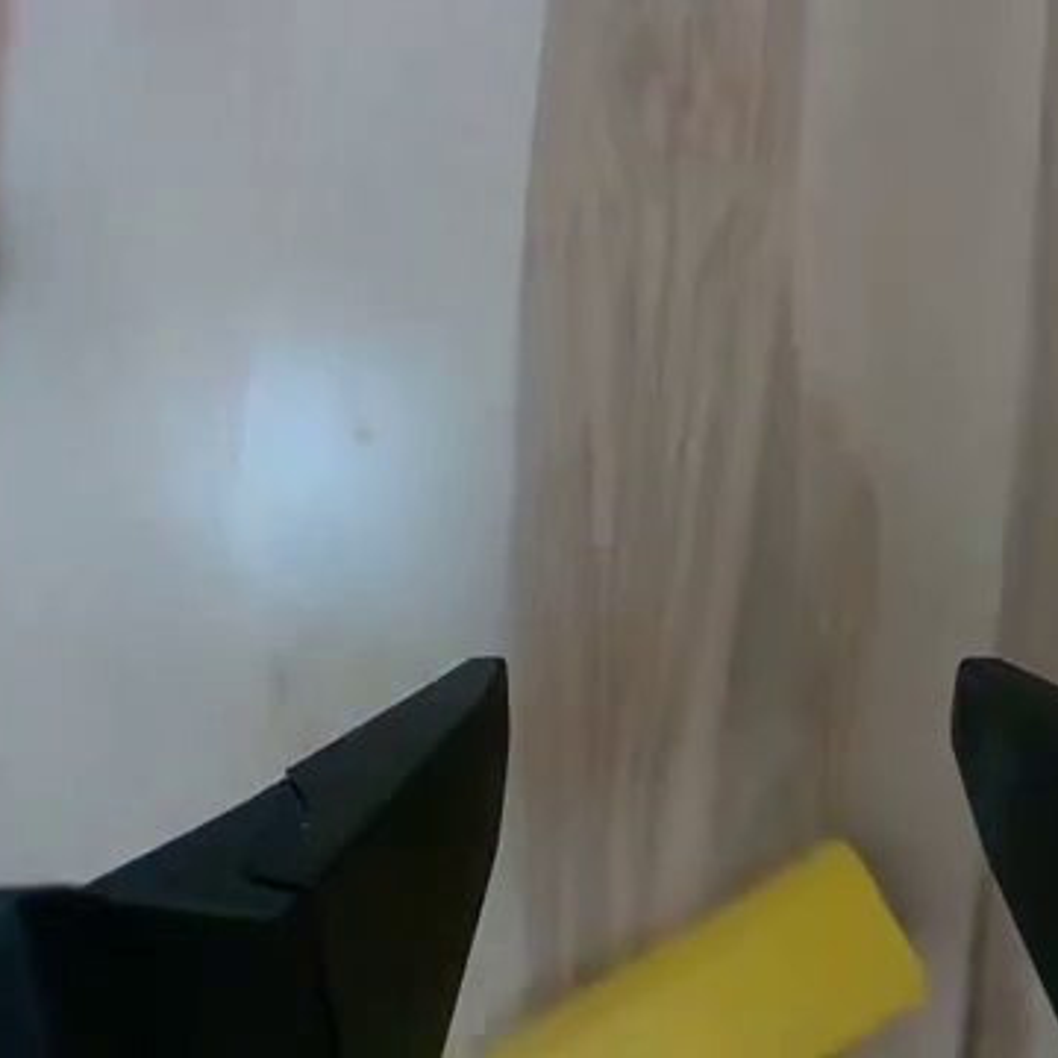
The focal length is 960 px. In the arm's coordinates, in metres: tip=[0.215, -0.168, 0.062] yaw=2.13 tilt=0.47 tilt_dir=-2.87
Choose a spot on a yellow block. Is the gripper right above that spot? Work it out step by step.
Yellow block: at (712, 965)
Going straight down, the gripper lands at: (649, 679)
Gap right in the picture ≈ 0.008 m
Gap up in the picture ≈ -0.045 m
Picture right, in the arm's axes = (cos(yaw), sin(yaw)) = (cos(2.13), sin(2.13)) = (-0.531, 0.848)
Picture up, in the arm's axes = (-sin(yaw), cos(yaw)) = (-0.848, -0.531)
Move = gap right × picture right + gap up × picture up = 0.008 × (-0.531, 0.848) + (-0.045) × (-0.848, -0.531) = (0.034, 0.031) m
Goal = tip + move = (0.215, -0.168) + (0.034, 0.031) = (0.249, -0.137) m
Distance to move = √(0.034² + 0.031²) = 0.046 m
Lined up (within 0.02 m)? 0.046 ≥ 0.02, so no
